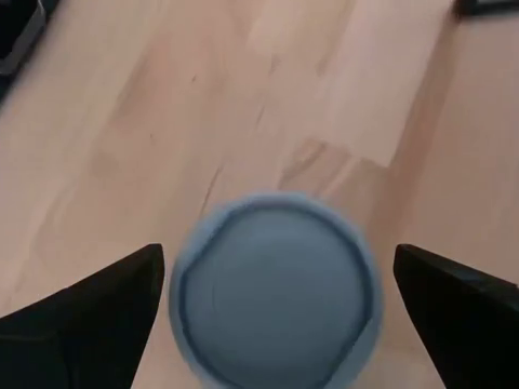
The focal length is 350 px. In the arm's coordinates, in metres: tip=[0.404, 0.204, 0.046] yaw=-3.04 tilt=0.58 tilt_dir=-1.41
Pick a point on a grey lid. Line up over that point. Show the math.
Grey lid: at (277, 291)
Where the gripper would land: (285, 256)
Error right in the image: about -0.002 m
Error up in the image: about -0.011 m
Image right, in the arm's axes = (cos(yaw), sin(yaw)) = (cos(-3.04), sin(-3.04)) = (-0.995, -0.101)
Image up, in the arm's axes = (-sin(yaw), cos(yaw)) = (0.101, -0.995)
Move = error right * image right + error up * image up = -0.002 * (-0.995, -0.101) + (-0.011) * (0.101, -0.995) = (0.001, 0.011) m
Target = tip + move = (0.404, 0.204) + (0.001, 0.011) = (0.405, 0.215) m
Distance to move = sqrt(0.001^2 + 0.011^2) = 0.011 m
Lined up already (within 0.02 m)? 0.011 < 0.02, so yes
